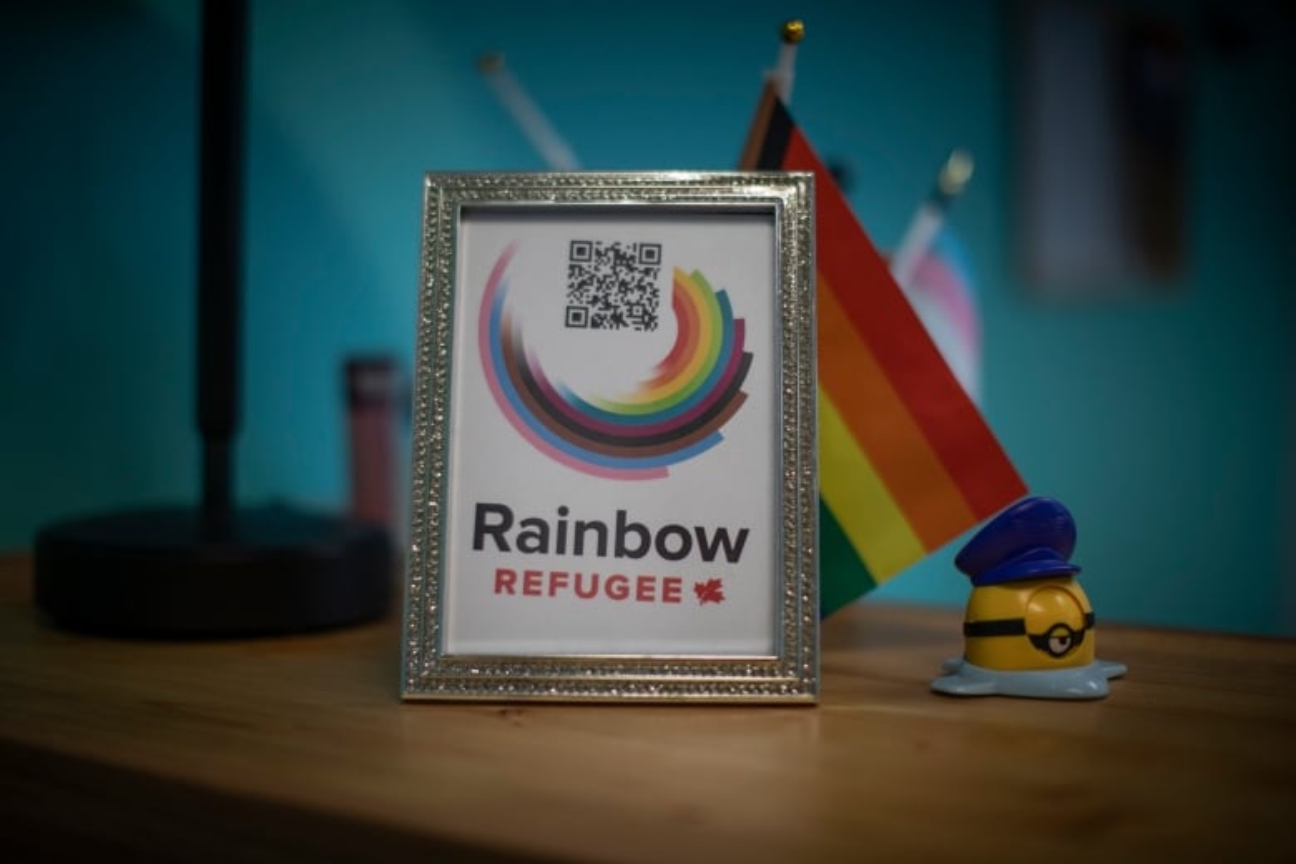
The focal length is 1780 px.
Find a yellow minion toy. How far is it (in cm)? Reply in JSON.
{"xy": [1026, 612], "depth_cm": 68.9}
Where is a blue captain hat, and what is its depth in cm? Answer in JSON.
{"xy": [1021, 544], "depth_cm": 69.3}
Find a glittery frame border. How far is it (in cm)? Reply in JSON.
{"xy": [795, 456], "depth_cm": 69.3}
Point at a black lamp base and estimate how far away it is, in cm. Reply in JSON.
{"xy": [211, 574], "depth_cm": 78.2}
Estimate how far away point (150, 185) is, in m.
1.062
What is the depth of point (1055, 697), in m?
0.693
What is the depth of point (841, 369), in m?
0.744
